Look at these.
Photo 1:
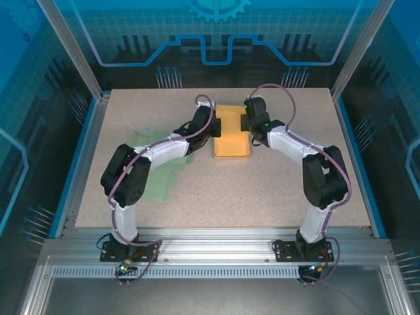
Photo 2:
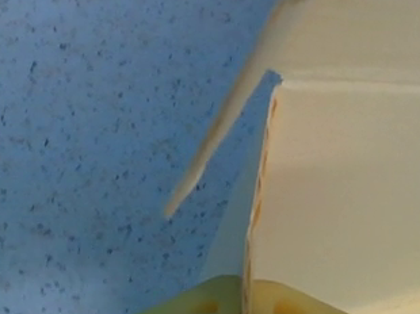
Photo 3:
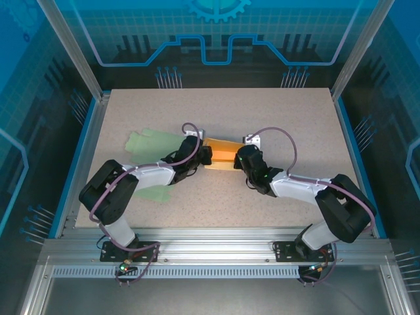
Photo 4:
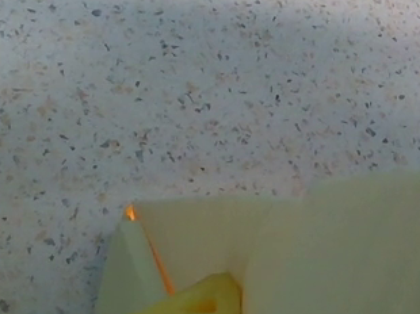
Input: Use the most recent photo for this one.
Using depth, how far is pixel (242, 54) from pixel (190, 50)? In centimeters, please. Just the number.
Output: 2.3
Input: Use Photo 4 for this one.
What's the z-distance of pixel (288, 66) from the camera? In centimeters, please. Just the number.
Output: 21.8
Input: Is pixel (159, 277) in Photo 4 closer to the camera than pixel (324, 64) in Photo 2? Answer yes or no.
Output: no
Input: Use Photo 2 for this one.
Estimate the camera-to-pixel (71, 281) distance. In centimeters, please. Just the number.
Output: 21.7
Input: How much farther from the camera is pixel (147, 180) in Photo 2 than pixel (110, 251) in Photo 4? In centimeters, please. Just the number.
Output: 8.0
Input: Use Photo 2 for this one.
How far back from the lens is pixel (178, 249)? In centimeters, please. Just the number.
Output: 23.0
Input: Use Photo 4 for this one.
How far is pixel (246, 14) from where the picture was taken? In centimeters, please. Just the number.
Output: 21.9
